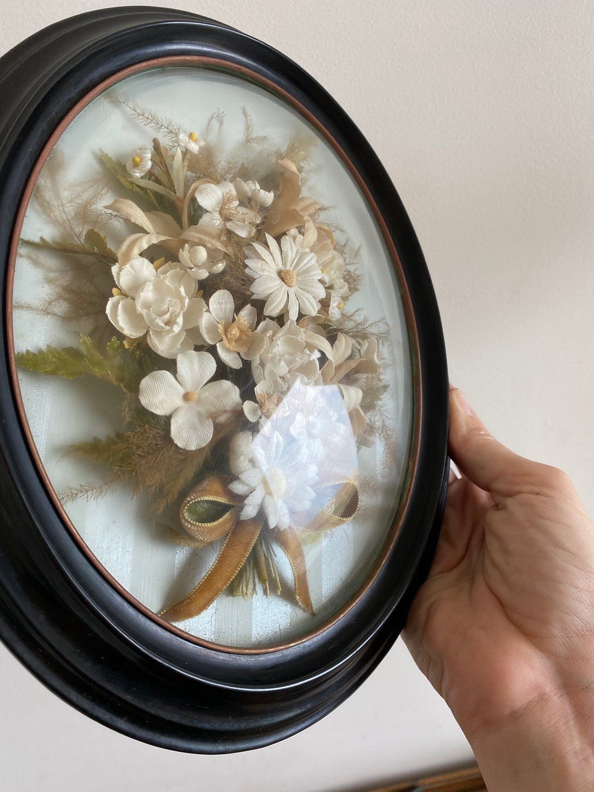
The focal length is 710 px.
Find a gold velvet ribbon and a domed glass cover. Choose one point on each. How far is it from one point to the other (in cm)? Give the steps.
Gold velvet ribbon: at (241, 538), depth ≈ 33.0 cm
Domed glass cover: at (214, 356), depth ≈ 32.6 cm
Offset in the image plane ≈ 8.5 cm
Depth offset = 33.0 - 32.6 = 0.4 cm
Distance = √(offset in the image plane² + depth offset²) = √(8.5² + 0.4²) = 8.5 cm
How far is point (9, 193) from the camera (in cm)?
27.0
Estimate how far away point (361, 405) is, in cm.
39.3
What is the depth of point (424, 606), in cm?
43.2
